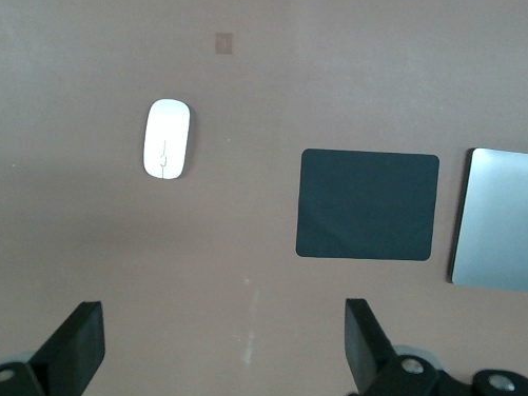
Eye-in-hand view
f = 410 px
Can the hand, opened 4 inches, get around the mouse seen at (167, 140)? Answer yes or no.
Yes.
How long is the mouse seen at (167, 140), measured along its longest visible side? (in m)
0.114 meters.
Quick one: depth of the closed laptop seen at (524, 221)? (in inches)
24.4 inches.
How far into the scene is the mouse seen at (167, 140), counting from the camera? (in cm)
57.8 centimeters.
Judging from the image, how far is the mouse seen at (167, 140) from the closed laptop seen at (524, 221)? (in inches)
21.7 inches.
